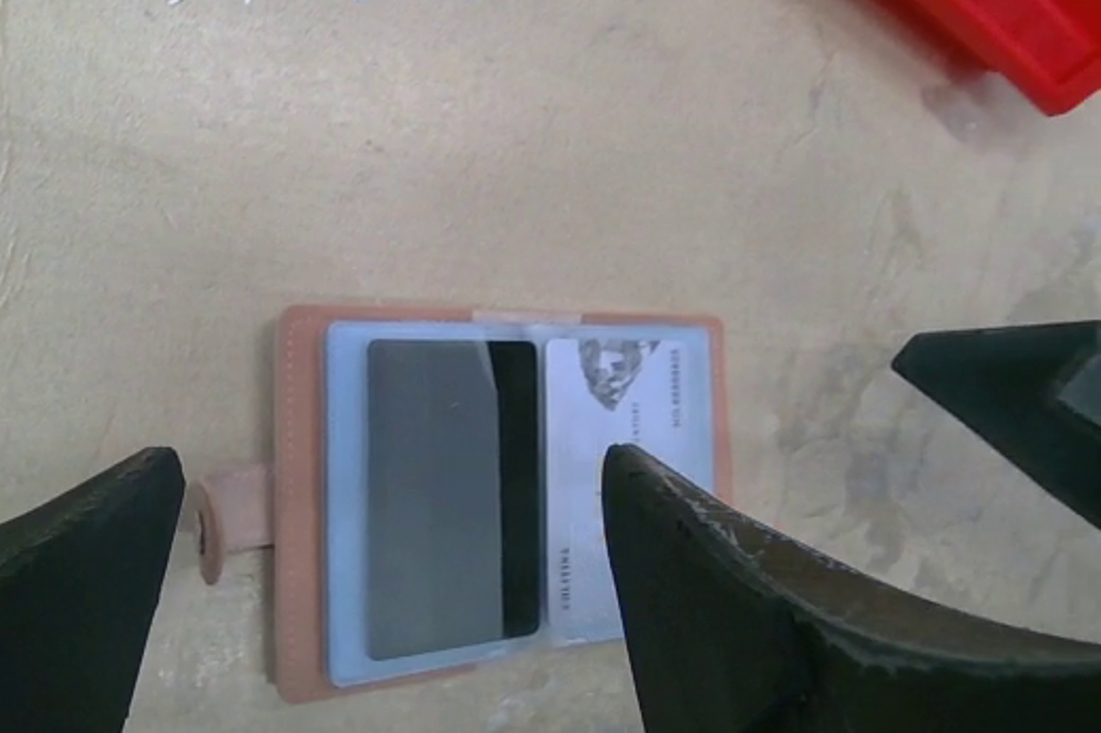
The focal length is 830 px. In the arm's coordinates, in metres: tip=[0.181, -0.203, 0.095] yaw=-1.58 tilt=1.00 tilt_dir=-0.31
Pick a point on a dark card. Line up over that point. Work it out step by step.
Dark card: pixel (449, 494)
Where the gripper would land: (280, 448)
Offset right in the image ≈ 0.046 m
Offset up in the image ≈ -0.013 m
Image right, in the arm's axes = (cos(yaw), sin(yaw)) = (cos(-1.58), sin(-1.58)) = (-0.009, -1.000)
Image up, in the arm's axes = (-sin(yaw), cos(yaw)) = (1.000, -0.009)
Move = offset right × image right + offset up × image up = 0.046 × (-0.009, -1.000) + (-0.013) × (1.000, -0.009) = (-0.013, -0.046) m
Goal = tip + move = (0.181, -0.203) + (-0.013, -0.046) = (0.168, -0.249) m
Length of the move = √((-0.013)² + (-0.046)²) = 0.048 m
Lined up before moving (within 0.02 m)? 0.048 ≥ 0.02, so no
